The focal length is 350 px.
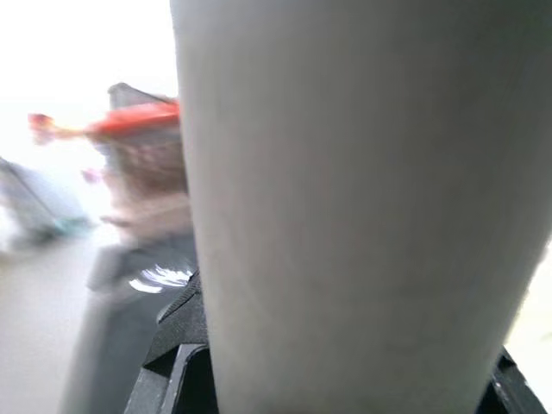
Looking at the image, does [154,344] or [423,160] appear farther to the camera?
[154,344]

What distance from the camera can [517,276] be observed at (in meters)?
0.051

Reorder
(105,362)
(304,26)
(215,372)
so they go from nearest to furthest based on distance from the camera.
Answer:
1. (304,26)
2. (215,372)
3. (105,362)

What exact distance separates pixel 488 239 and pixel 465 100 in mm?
19

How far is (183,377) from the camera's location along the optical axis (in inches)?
2.45

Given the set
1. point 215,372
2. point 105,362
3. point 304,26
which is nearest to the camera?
point 304,26

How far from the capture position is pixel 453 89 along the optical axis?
0.041 meters

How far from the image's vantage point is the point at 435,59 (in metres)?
0.040

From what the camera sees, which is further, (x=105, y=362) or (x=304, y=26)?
(x=105, y=362)

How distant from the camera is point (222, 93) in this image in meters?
0.045

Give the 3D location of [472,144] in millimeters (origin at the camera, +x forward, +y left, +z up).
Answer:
(43, -24, 7)

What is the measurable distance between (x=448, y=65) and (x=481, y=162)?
0.013 m

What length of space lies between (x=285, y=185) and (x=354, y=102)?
14 mm

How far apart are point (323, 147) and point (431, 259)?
2.1cm

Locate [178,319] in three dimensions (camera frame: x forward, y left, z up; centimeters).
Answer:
(7.3, 2.0, -2.4)

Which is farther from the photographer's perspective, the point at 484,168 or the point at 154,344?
the point at 154,344

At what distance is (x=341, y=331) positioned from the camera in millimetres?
52

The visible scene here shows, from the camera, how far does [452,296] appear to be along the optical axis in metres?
0.049

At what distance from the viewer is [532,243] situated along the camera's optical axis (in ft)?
0.161

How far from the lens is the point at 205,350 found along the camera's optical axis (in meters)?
0.065

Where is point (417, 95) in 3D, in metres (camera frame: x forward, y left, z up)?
(0.041, -0.017, 0.013)

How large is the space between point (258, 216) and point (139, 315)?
48.2 centimetres
